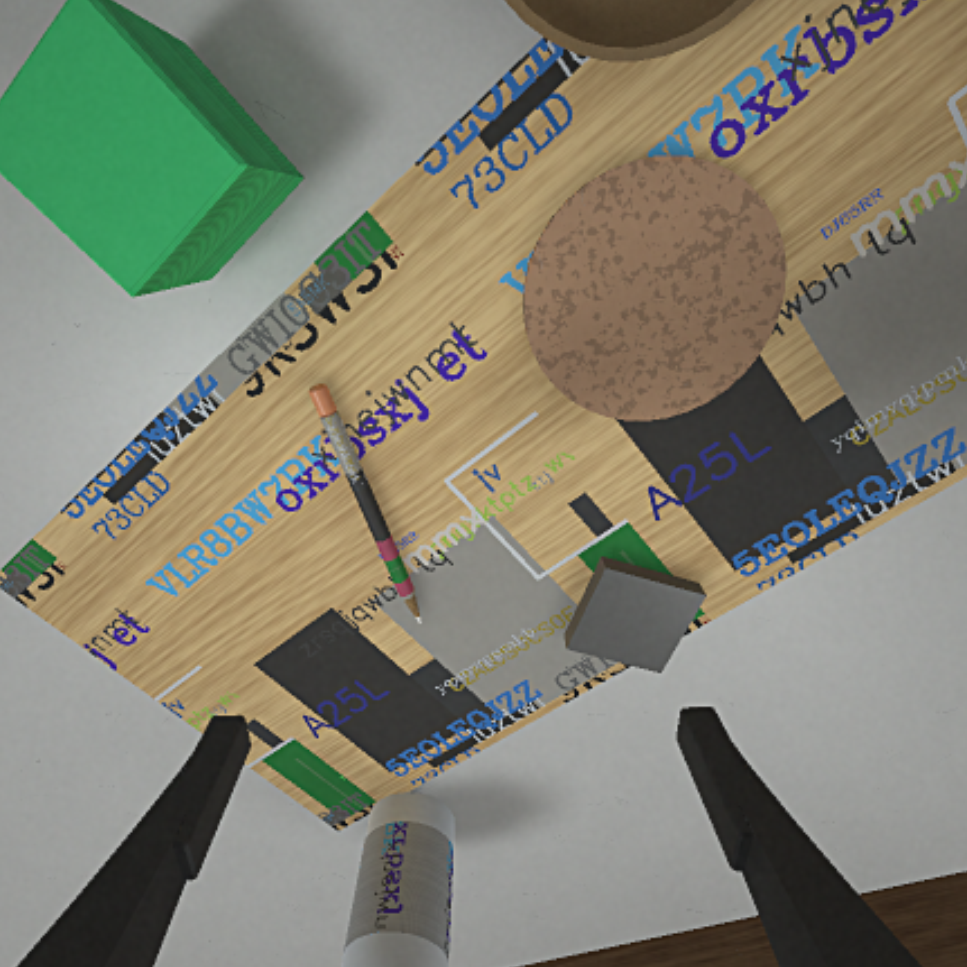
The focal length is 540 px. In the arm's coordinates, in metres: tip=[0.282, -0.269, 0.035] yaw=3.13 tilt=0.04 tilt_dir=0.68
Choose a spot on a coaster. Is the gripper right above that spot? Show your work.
Coaster: pixel (654, 288)
Where the gripper would land: (471, 494)
Offset right in the image ≈ 0.062 m
Offset up in the image ≈ 0.081 m
Image right, in the arm's axes = (cos(yaw), sin(yaw)) = (cos(3.13), sin(3.13)) = (-1.000, 0.012)
Image up, in the arm's axes = (-sin(yaw), cos(yaw)) = (-0.012, -1.000)
Move = offset right * image right + offset up * image up = 0.062 * (-1.000, 0.012) + 0.081 * (-0.012, -1.000) = (-0.063, -0.080) m
New position = tip + move = (0.282, -0.269) + (-0.063, -0.080) = (0.219, -0.349) m
Distance to move = sqrt((-0.063)^2 + (-0.080)^2) = 0.102 m
Lined up (within 0.02 m)? 0.102 >= 0.02, so no
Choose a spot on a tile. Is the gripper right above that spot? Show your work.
Tile: pixel (633, 615)
Where the gripper would land: (471, 494)
Offset right in the image ≈ 0.069 m
Offset up in the image ≈ -0.054 m
Image right, in the arm's axes = (cos(yaw), sin(yaw)) = (cos(3.13), sin(3.13)) = (-1.000, 0.012)
Image up, in the arm's axes = (-sin(yaw), cos(yaw)) = (-0.012, -1.000)
Move = offset right * image right + offset up * image up = 0.069 * (-1.000, 0.012) + (-0.054) * (-0.012, -1.000) = (-0.068, 0.055) m
New position = tip + move = (0.282, -0.269) + (-0.068, 0.055) = (0.214, -0.214) m
Distance to move = sqrt((-0.068)^2 + 0.055^2) = 0.087 m
Lined up (within 0.02 m)? 0.087 >= 0.02, so no
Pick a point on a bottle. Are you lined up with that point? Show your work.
Bottle: pixel (402, 891)
Where the gripper would land: (471, 494)
Offset right in the image ≈ -0.033 m
Offset up in the image ≈ -0.180 m
Image right, in the arm's axes = (cos(yaw), sin(yaw)) = (cos(3.13), sin(3.13)) = (-1.000, 0.012)
Image up, in the arm's axes = (-sin(yaw), cos(yaw)) = (-0.012, -1.000)
Move = offset right * image right + offset up * image up = -0.033 * (-1.000, 0.012) + (-0.180) * (-0.012, -1.000) = (0.035, 0.180) m
New position = tip + move = (0.282, -0.269) + (0.035, 0.180) = (0.317, -0.089) m
Distance to move = sqrt(0.035^2 + 0.180^2) = 0.183 m
Lined up (within 0.02 m)? 0.183 >= 0.02, so no
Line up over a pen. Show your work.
Pen: pixel (364, 494)
Where the gripper would land: (471, 494)
Offset right in the image ≈ -0.042 m
Offset up in the image ≈ 0.004 m
Image right, in the arm's axes = (cos(yaw), sin(yaw)) = (cos(3.13), sin(3.13)) = (-1.000, 0.012)
Image up, in the arm's axes = (-sin(yaw), cos(yaw)) = (-0.012, -1.000)
Move = offset right * image right + offset up * image up = -0.042 * (-1.000, 0.012) + 0.004 * (-0.012, -1.000) = (0.042, -0.005) m
New position = tip + move = (0.282, -0.269) + (0.042, -0.005) = (0.324, -0.274) m
Distance to move = sqrt(0.042^2 + (-0.005)^2) = 0.042 m
Lined up already (within 0.02 m)? 0.042 >= 0.02, so no
